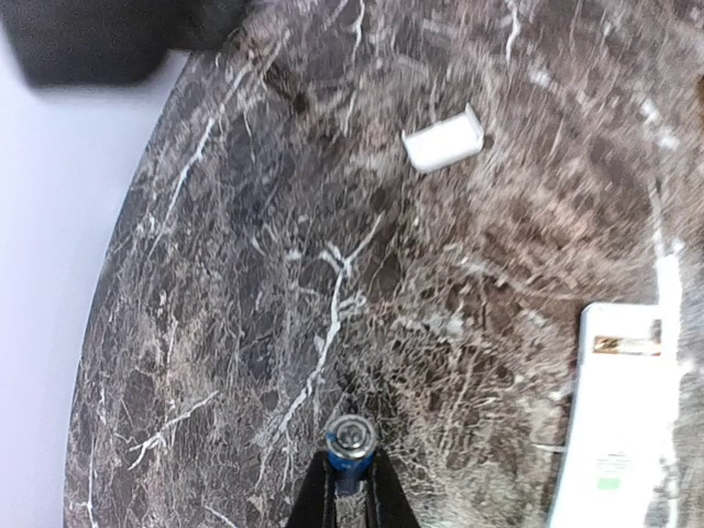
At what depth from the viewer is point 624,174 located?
0.650 feet

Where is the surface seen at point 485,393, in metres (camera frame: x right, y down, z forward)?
(0.085, 0.076, 0.205)

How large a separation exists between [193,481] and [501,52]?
1.504 feet

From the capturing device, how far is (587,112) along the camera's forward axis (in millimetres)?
220

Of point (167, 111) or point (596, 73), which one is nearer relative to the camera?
point (596, 73)

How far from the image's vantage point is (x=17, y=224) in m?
0.355

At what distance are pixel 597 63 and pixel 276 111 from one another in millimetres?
306

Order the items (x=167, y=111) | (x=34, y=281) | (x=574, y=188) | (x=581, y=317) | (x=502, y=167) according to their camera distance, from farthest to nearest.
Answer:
(x=167, y=111), (x=34, y=281), (x=502, y=167), (x=574, y=188), (x=581, y=317)

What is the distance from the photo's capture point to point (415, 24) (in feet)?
1.046

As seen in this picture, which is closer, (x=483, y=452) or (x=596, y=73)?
(x=483, y=452)

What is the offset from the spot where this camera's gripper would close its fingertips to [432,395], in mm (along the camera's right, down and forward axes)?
(53, 26, 127)

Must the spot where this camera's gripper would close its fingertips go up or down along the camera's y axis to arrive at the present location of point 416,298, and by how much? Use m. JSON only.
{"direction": "up", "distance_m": 0.032}

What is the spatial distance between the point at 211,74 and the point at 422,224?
0.396m

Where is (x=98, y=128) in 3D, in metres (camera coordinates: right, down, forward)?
(-0.350, -0.197, 0.439)

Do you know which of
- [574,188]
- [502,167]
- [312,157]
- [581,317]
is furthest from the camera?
[312,157]

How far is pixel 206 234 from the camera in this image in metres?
0.354

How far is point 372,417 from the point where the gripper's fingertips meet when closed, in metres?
0.147

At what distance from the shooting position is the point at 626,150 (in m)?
0.200

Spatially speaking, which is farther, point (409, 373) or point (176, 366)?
point (176, 366)

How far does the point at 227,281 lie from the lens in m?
0.324

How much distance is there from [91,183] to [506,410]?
0.552 m

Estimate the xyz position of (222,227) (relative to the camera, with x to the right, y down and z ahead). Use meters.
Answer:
(-0.114, -0.036, 0.347)

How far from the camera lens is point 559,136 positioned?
0.226 meters

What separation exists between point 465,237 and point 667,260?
13.7 centimetres

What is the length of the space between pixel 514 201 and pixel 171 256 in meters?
0.329

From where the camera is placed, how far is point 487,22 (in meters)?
0.282

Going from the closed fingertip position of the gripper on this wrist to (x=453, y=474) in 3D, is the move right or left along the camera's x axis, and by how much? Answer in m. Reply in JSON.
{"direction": "right", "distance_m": 0.065}
